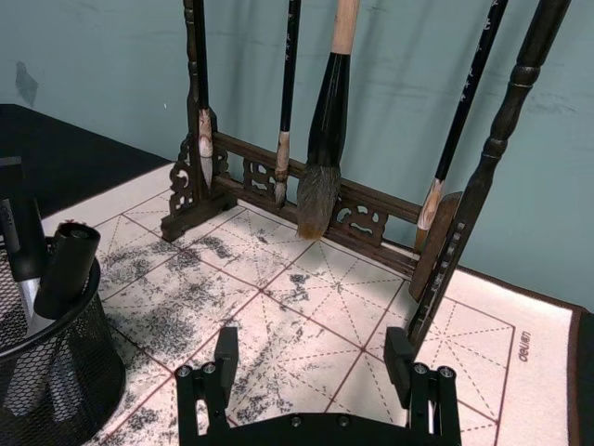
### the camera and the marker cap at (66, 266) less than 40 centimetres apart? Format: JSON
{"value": true}

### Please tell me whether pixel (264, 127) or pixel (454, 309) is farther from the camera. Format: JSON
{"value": "pixel (264, 127)"}

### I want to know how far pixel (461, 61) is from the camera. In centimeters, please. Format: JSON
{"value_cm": 30.7}

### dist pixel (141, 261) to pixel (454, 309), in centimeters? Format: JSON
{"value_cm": 29.1}

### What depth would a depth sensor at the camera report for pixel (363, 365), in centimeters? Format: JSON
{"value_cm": 27.0}

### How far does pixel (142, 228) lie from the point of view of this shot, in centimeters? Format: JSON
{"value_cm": 38.7}

